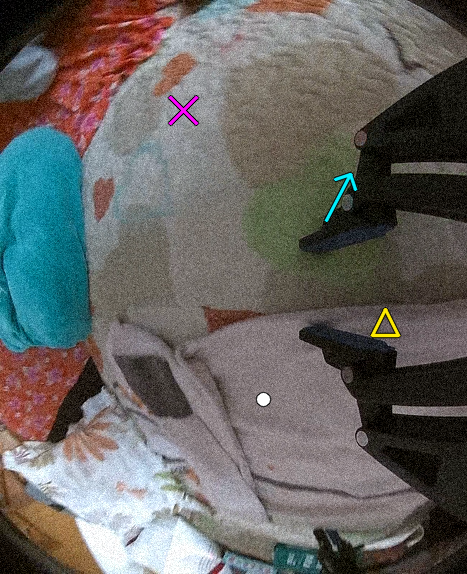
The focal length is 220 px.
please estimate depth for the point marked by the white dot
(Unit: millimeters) 164
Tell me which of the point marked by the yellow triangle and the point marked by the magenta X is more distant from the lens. point marked by the magenta X
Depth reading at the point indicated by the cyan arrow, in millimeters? 99
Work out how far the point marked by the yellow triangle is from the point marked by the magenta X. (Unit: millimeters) 218
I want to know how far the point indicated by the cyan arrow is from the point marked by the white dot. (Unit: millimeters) 171
